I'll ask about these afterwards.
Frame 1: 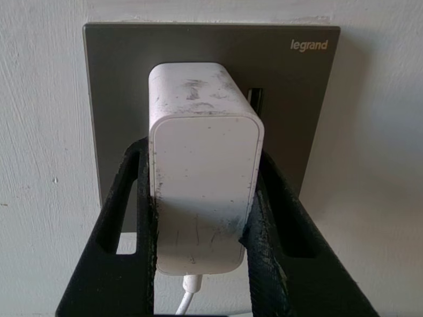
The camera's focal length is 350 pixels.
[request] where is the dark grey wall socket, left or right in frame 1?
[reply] Left.
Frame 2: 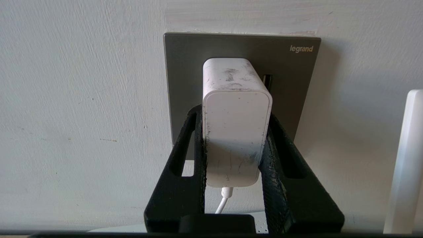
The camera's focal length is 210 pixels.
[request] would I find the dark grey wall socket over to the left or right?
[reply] Right.
